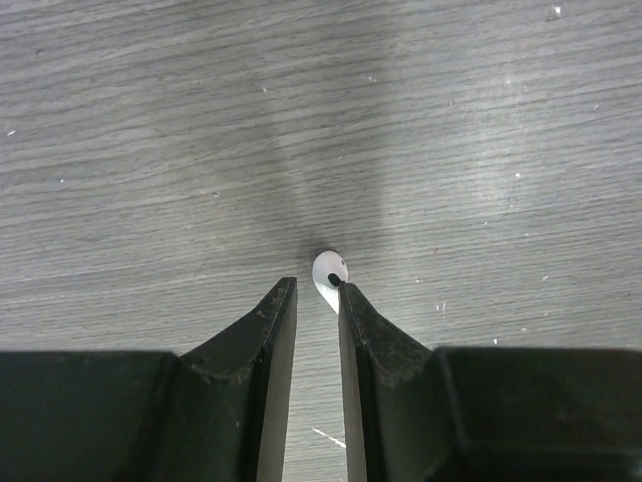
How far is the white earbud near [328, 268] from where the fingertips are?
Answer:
Roughly 1.2 cm
